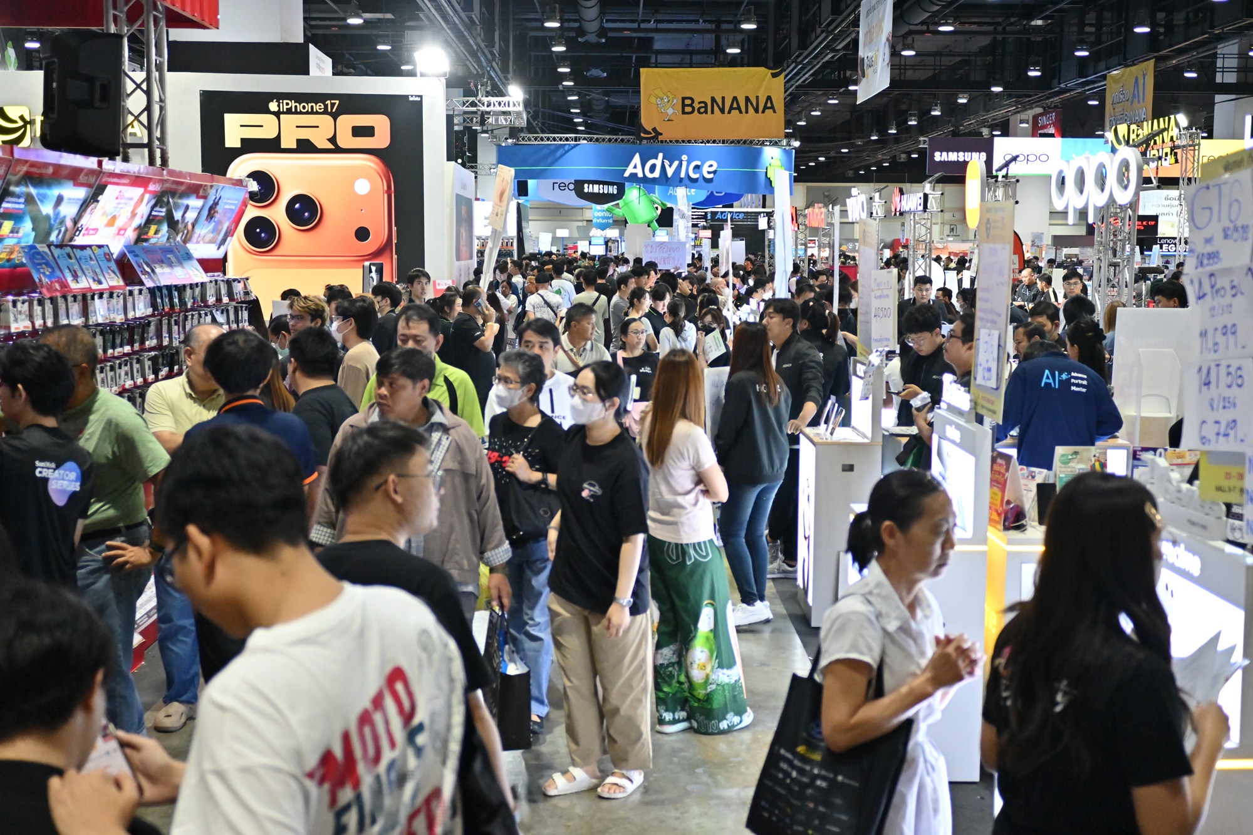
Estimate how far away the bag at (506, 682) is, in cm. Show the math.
Edges: (502, 611), (512, 750)
True span ~ 52.2 cm
Span in the image = sqrt((512 - 502)**2 + (750 - 611)**2) = 139 px
Focal length ~ 1460 px
Depth = focal length * true span / span in the image = 1460 * 52.2 / 139 = 548.3 cm
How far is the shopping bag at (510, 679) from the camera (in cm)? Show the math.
Edges: (502, 611), (513, 750)
True span ~ 52.5 cm
Span in the image = sqrt((513 - 502)**2 + (750 - 611)**2) = 139 px
Depth = focal length * true span / span in the image = 1460 * 52.5 / 139 = 551.4 cm
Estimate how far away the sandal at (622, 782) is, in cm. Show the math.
Edges: (600, 784), (641, 784)
True span ~ 15.2 cm
Span in the image = 641 - 600 = 41 px
Depth = focal length * true span / span in the image = 1460 * 15.2 / 41 = 541.3 cm
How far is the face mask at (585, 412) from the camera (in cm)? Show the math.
Edges: (570, 409), (605, 409)
True span ~ 13.2 cm
Span in the image = 605 - 570 = 35 px
Depth = focal length * true span / span in the image = 1460 * 13.2 / 35 = 550.6 cm
